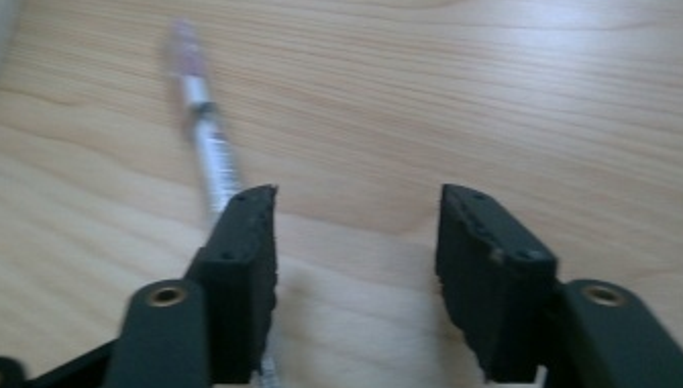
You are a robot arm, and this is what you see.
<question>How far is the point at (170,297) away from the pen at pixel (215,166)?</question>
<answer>I get 73 mm.</answer>
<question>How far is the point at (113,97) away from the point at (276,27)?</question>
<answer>I get 67 mm.</answer>
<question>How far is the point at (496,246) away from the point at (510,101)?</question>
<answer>I get 85 mm.</answer>
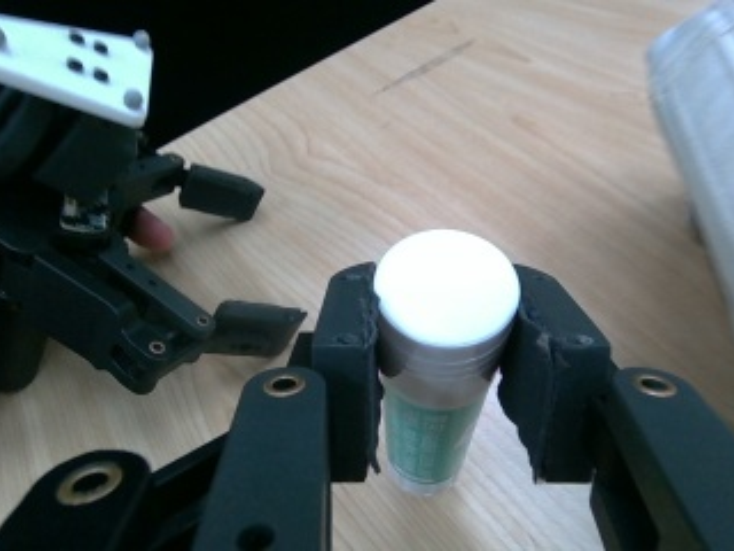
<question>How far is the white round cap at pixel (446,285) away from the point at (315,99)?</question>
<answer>I get 297 mm.</answer>
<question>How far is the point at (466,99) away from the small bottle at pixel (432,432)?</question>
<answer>I get 259 mm.</answer>
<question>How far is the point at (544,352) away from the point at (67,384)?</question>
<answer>I get 243 mm.</answer>
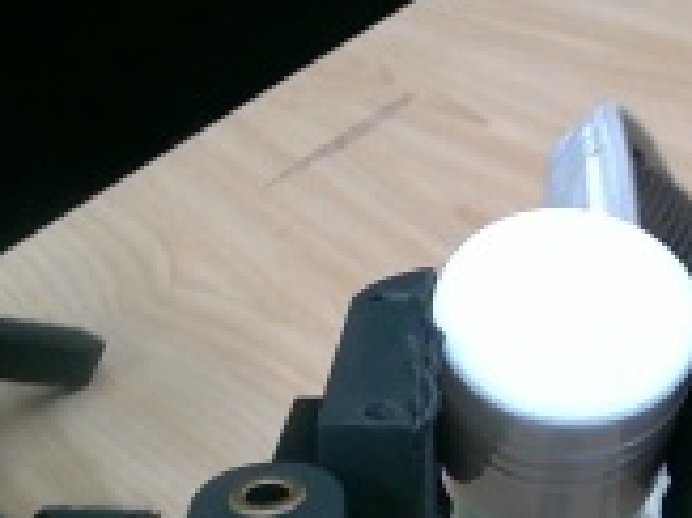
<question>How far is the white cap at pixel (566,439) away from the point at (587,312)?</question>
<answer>I get 13 mm.</answer>
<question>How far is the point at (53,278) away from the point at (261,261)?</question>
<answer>I get 100 mm.</answer>
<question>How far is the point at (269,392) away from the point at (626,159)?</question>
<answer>I get 173 mm.</answer>
